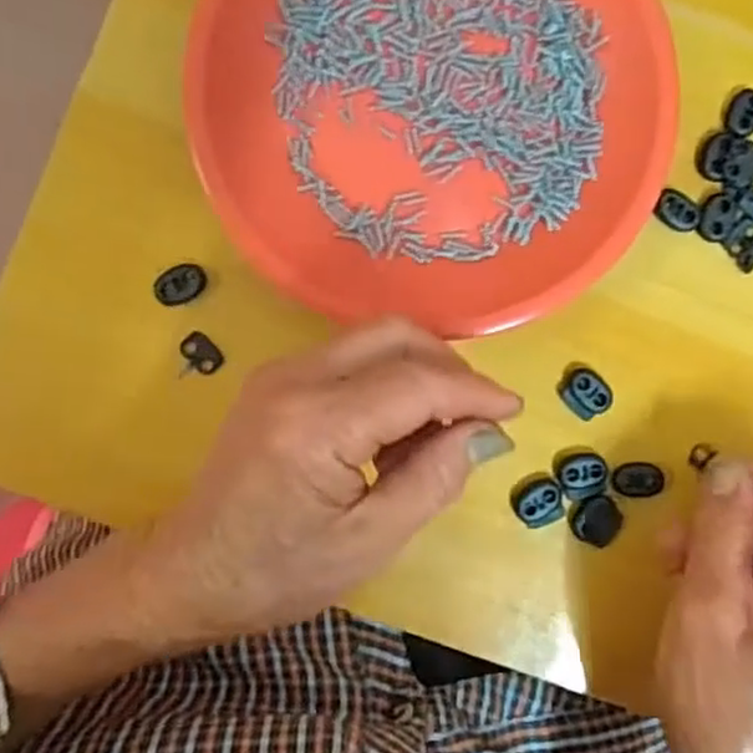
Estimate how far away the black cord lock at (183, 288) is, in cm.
34.2
